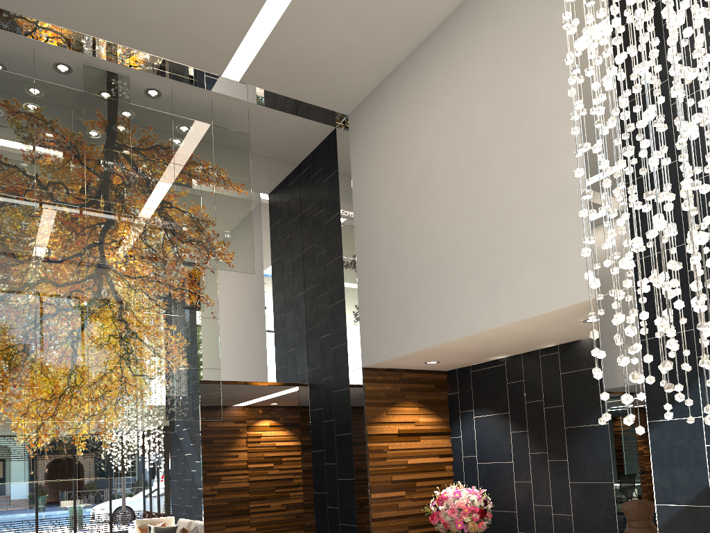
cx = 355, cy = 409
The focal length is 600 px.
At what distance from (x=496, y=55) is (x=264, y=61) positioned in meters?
2.50

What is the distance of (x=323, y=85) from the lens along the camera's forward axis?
6757 mm

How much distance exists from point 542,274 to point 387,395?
9.18 ft

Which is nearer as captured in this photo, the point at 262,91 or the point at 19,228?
the point at 19,228

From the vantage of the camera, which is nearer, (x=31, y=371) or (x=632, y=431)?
(x=632, y=431)

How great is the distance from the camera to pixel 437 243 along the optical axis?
19.4 ft

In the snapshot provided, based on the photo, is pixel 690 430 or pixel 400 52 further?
pixel 400 52

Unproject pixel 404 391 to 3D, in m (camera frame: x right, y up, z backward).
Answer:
(0.61, 0.24, -7.36)

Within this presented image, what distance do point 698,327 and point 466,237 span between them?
362 centimetres

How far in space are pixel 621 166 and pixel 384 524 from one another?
5246 mm

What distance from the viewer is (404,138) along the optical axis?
6.39 meters

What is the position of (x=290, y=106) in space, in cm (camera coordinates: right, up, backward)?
(-77, 361, -712)

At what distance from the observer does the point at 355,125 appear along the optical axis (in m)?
7.22

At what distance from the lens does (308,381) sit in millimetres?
8238

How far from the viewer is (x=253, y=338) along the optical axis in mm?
7870

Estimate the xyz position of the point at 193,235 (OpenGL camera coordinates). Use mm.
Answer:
(-1783, 1930, -6614)

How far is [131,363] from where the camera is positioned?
20.1ft

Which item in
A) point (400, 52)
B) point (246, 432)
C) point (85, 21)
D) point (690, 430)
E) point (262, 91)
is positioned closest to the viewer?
point (690, 430)

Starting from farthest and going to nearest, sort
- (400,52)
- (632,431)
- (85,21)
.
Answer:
(400,52)
(85,21)
(632,431)

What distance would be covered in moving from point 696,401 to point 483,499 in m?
3.64

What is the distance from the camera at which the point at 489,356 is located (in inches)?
267

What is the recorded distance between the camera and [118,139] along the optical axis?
6279 mm

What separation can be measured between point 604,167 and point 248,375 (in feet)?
18.7
